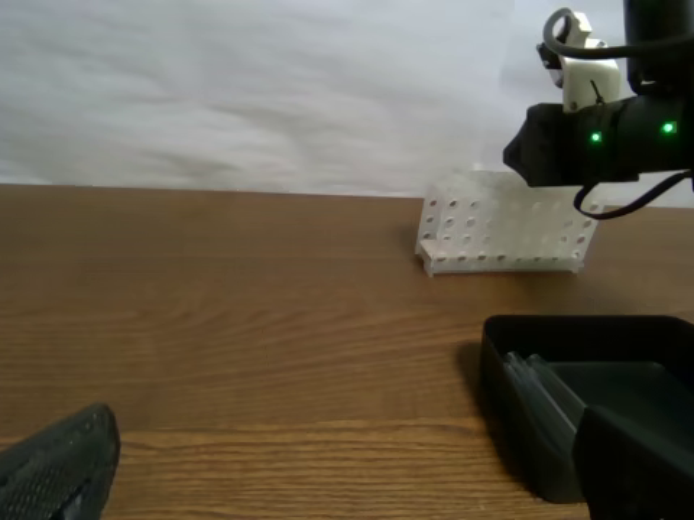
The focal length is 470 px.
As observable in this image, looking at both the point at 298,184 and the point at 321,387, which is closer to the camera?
the point at 321,387

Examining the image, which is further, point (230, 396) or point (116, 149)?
point (116, 149)

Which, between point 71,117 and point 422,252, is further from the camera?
point 71,117

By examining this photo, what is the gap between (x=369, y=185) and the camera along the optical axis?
64.3 cm

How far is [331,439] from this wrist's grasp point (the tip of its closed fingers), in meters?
0.218

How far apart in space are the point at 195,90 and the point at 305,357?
1.203 ft

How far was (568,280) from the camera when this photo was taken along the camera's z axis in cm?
50.2

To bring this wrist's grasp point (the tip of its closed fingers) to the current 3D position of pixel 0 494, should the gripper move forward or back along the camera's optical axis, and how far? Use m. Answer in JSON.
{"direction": "back", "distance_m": 0.031}

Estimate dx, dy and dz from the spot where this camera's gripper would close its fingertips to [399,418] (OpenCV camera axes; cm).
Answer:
(3.7, 7.2, 22.3)

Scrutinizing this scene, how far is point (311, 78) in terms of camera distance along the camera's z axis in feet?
1.839

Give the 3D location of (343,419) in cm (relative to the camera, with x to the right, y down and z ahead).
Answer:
(-0.2, 10.7, 31.4)

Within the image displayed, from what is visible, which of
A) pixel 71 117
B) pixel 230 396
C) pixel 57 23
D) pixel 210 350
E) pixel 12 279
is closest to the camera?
pixel 230 396

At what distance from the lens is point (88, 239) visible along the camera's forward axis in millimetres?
483

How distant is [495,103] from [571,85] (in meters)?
0.255

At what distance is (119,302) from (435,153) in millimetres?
430

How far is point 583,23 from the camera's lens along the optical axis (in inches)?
14.86

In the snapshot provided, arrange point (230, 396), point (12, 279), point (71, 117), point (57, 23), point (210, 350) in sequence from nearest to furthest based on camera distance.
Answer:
point (230, 396) → point (210, 350) → point (12, 279) → point (57, 23) → point (71, 117)

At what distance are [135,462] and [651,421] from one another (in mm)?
351

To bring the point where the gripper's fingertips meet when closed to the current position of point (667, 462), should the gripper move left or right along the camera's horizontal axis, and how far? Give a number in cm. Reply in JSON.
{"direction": "right", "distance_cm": 5.0}

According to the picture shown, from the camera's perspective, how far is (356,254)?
50.4 centimetres

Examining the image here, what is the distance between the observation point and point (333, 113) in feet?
1.921

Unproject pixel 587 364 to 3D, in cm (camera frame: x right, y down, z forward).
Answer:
(19.7, 8.6, 38.1)

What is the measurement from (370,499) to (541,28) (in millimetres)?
557

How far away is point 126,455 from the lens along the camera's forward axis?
276mm

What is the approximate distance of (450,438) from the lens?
0.308m

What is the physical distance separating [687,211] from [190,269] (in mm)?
725

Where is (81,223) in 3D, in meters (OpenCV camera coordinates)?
(-0.291, -0.040, 0.508)
